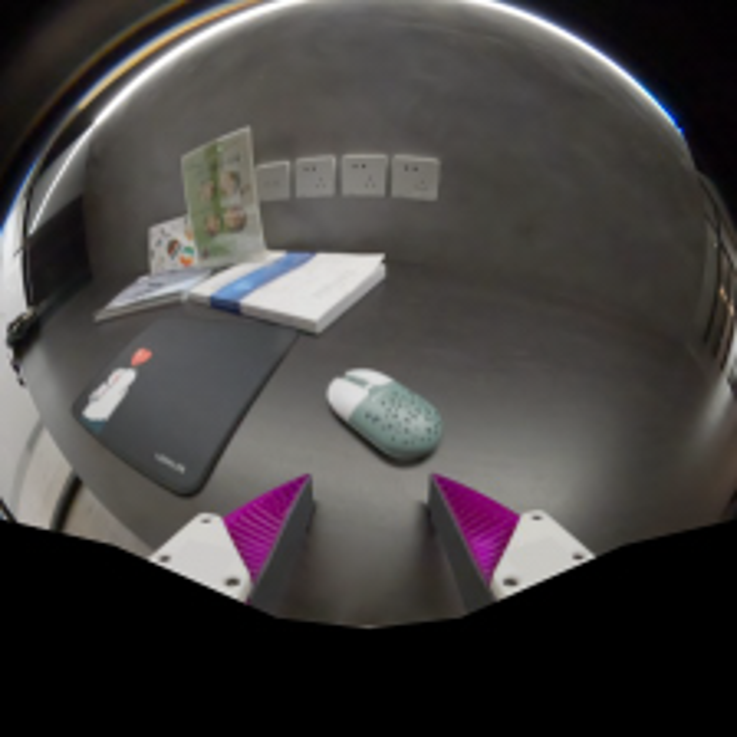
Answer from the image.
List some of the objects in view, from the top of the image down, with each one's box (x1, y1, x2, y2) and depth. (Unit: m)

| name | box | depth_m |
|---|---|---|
| white wall socket | [296, 155, 336, 197] | 0.489 |
| white wall socket | [392, 155, 441, 201] | 0.459 |
| white wall socket | [342, 155, 388, 197] | 0.476 |
| white wall socket | [257, 161, 290, 201] | 0.501 |
| white book with blue band | [191, 250, 385, 332] | 0.411 |
| thin white booklet | [95, 270, 211, 322] | 0.496 |
| black mouse pad | [72, 319, 296, 497] | 0.248 |
| green and white computer mouse | [326, 368, 441, 461] | 0.220 |

